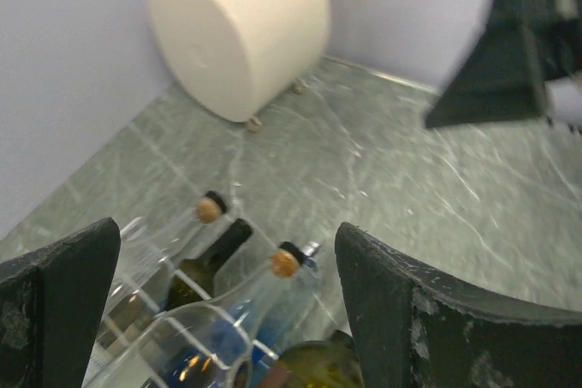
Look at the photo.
**Question:** If this picture were projected onto a screen, which side would the wine bottle at <190, 353> be on for the audience in front: right or left?
**Answer:** left

**Question:** Suppose the dark green bottle at <200, 267> gets bumped leftward in the photo. Does that move it toward the centre?
**Answer:** no

**Question:** Suppose a haze effect is added that grows stronger toward the top of the picture; which of the wine bottle at <190, 353> or the dark green bottle at <200, 267> looks hazier?
**Answer:** the dark green bottle

**Question:** If the wine bottle at <190, 353> were put where the dark green bottle at <200, 267> is and the dark green bottle at <200, 267> where the wine bottle at <190, 353> is, would the dark green bottle at <200, 267> be moving toward the camera?
**Answer:** yes

**Question:** Which side of the image has the wine bottle at <190, 353> in it, left or right?
**Answer:** left

